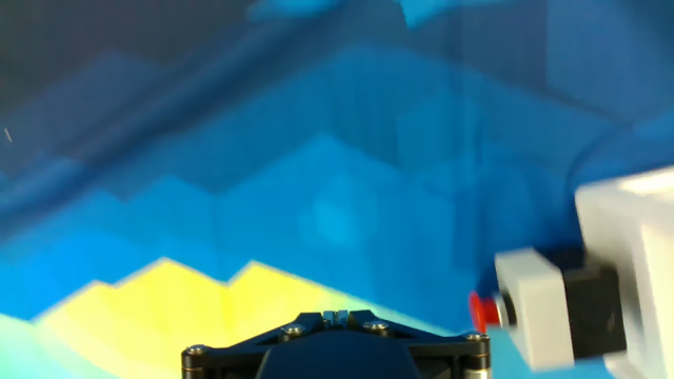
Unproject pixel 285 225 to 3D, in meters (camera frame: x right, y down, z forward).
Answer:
(-0.048, 0.026, 0.414)

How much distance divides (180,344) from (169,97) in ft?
0.73

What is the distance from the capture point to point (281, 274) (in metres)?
0.42

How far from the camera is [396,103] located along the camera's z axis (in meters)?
0.39

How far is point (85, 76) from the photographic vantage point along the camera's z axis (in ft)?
1.33

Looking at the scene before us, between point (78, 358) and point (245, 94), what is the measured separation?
0.966 feet

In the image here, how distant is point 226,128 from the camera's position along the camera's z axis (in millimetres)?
404

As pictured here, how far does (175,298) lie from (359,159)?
0.21m

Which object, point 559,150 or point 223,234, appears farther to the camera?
point 223,234

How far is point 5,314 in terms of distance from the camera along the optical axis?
44.4 cm

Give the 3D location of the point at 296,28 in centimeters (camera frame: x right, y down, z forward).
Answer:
(-3.6, -13.6, 38.8)

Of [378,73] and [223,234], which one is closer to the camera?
[378,73]

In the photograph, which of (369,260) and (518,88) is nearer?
(518,88)

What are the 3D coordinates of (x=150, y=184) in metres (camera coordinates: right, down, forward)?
(-0.166, -0.010, 0.415)

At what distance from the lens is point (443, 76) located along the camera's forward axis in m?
0.39

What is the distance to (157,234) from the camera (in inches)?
16.61

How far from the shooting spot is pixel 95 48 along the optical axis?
402mm

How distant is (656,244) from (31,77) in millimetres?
495

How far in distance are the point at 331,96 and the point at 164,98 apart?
141 millimetres

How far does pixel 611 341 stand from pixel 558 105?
0.18m

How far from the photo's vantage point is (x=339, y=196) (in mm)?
407
